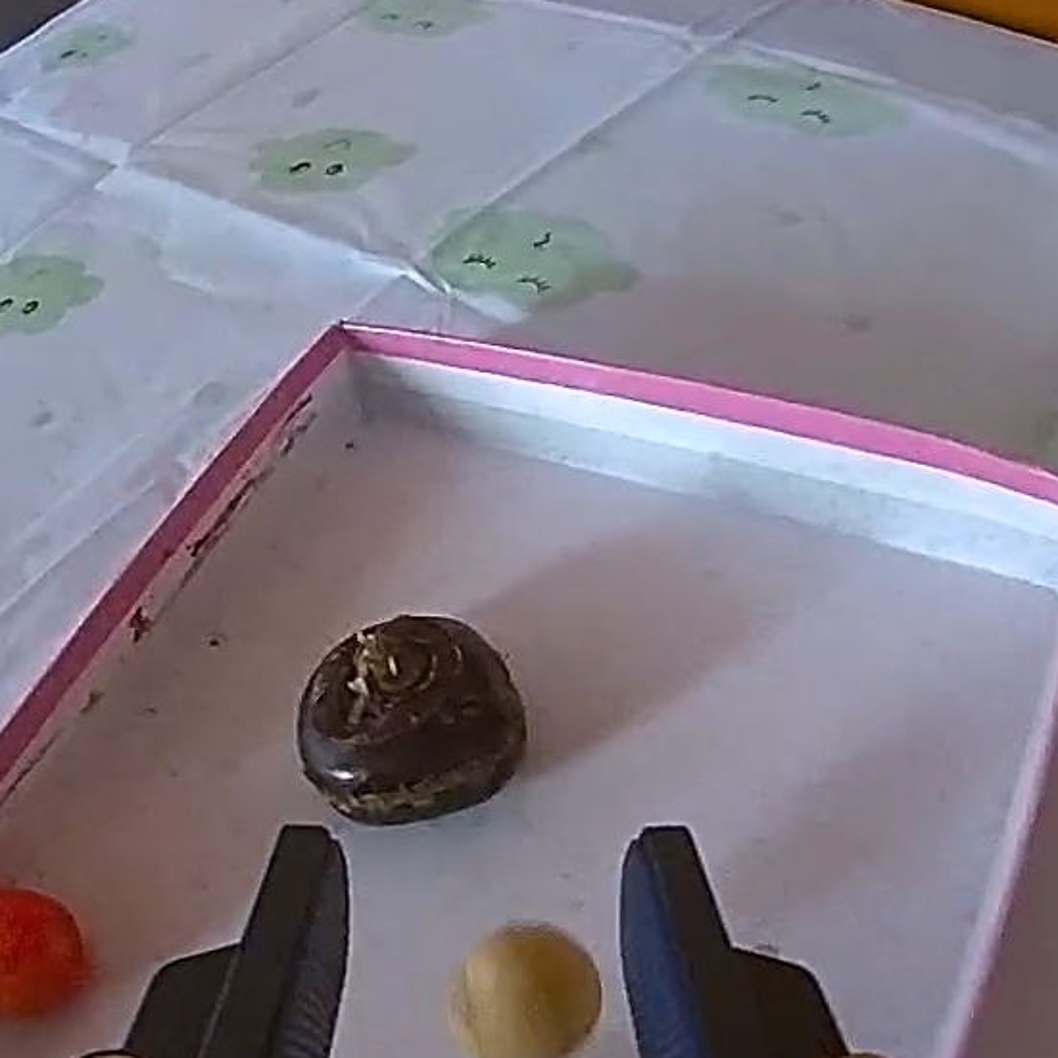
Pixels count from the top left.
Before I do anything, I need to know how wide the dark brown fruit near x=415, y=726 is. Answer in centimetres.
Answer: 4
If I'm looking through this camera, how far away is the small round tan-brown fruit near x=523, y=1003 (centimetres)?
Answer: 18
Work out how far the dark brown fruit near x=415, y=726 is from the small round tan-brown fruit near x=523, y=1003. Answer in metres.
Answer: 0.06
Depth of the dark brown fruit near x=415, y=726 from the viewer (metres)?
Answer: 0.22
